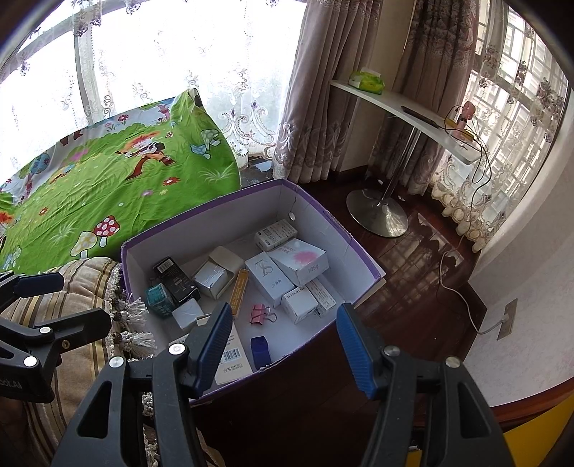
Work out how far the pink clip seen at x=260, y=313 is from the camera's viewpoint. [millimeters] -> around 342 mm
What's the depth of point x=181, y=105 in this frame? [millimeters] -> around 505 mm
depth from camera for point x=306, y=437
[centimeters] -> around 57.0 cm
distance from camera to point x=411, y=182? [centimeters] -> around 134.4 cm
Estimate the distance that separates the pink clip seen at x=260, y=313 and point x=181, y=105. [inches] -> around 24.2 in
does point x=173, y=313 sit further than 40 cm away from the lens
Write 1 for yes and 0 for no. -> 0
